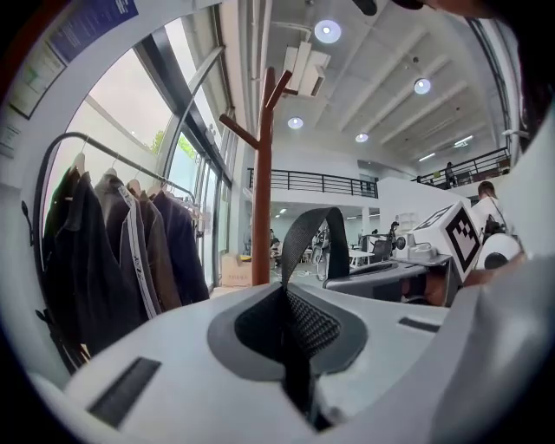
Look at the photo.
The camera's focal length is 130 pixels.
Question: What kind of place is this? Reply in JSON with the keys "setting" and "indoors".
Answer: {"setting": "high-ceilinged open workspace with an upper level", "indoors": true}

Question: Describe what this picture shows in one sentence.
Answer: A wide-angle view from a gripper with dark, textured fingers shows a bright, high-ceilinged room with jackets hanging on a rack at left, a brown wooden post with branching pegs in the middle, and people and desks in the background.

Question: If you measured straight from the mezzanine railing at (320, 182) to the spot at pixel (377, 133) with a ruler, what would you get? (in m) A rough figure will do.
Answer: 3.8 metres.

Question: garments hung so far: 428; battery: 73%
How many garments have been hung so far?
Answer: 428 garments

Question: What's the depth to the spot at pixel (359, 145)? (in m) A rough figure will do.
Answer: 5.0 metres.

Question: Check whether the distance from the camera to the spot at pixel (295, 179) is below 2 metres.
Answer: No.

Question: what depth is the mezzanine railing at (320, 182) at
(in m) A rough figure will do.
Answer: 4.8 metres.

